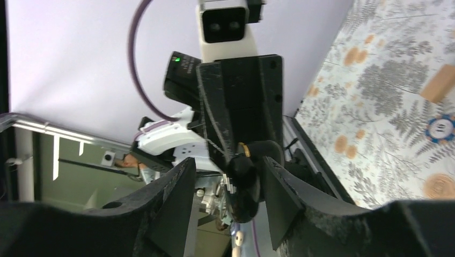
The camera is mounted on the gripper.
Prompt: Should the hand be moved left or right to match up with the blue poker chip located at 440,132?
Response: Looks like right.

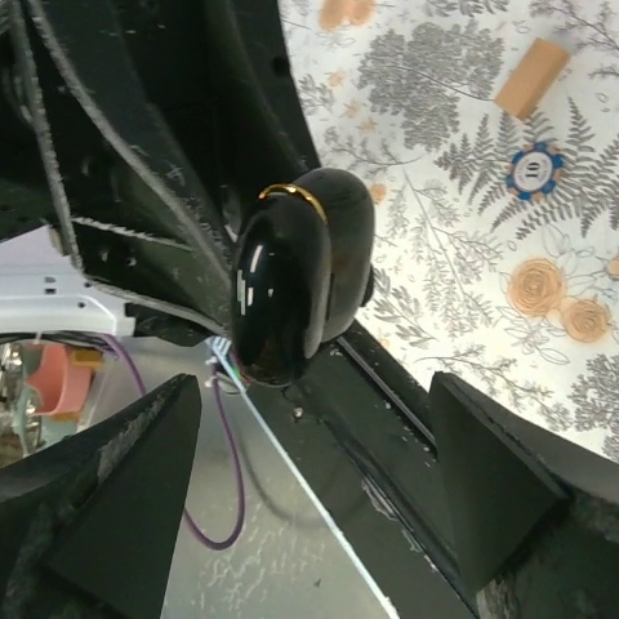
Prompt: Should the hand be moved left or right to match up with the blue poker chip located at 538,160?
Response: Looks like right.

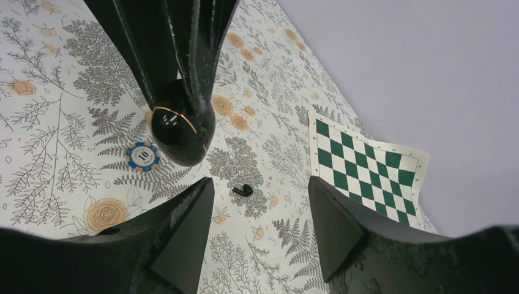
Prompt: Should the hand be moved left or right to match up with the blue poker chip located at 141,154?
Response: Looks like left.

